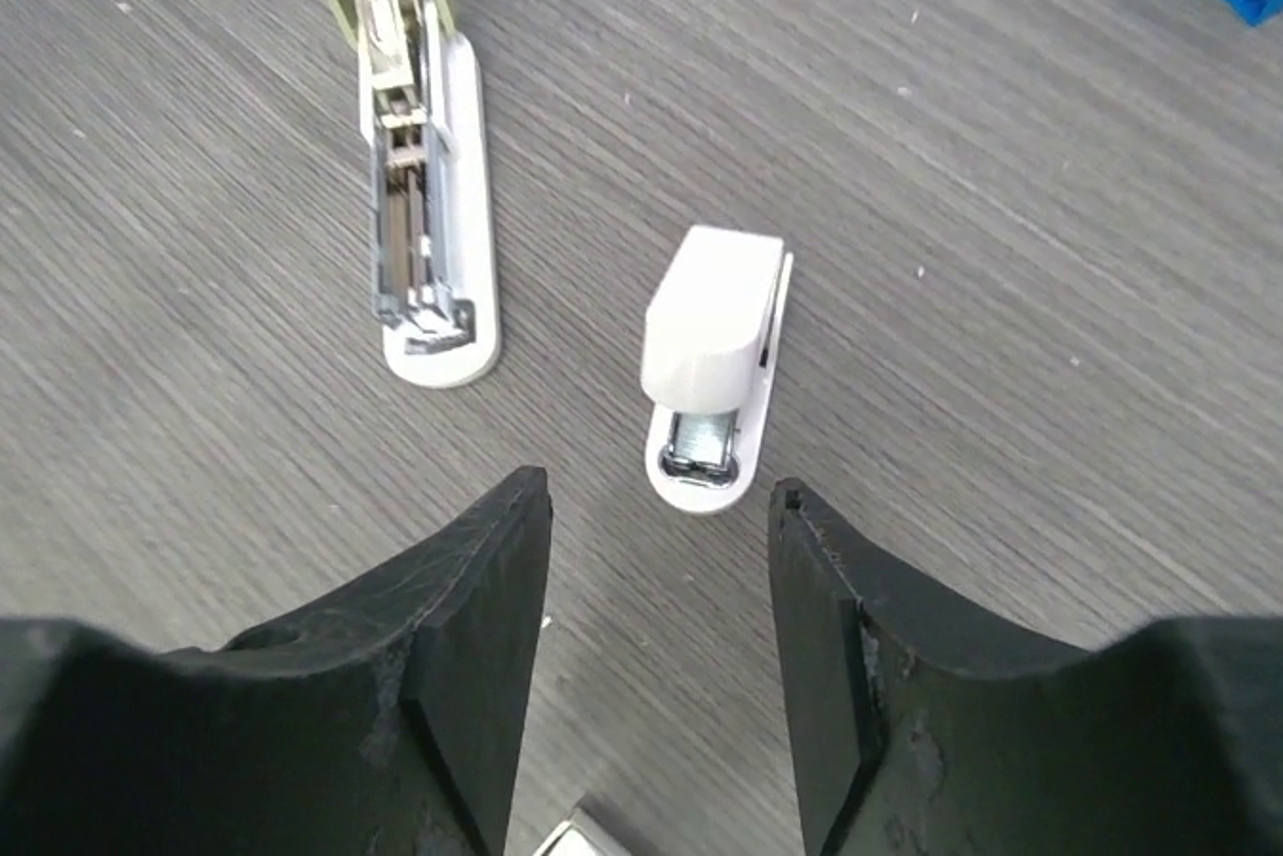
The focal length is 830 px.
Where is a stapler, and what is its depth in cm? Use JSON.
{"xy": [715, 313], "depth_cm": 15.5}
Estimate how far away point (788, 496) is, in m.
0.128
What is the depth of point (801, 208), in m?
0.223
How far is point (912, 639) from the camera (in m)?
0.075
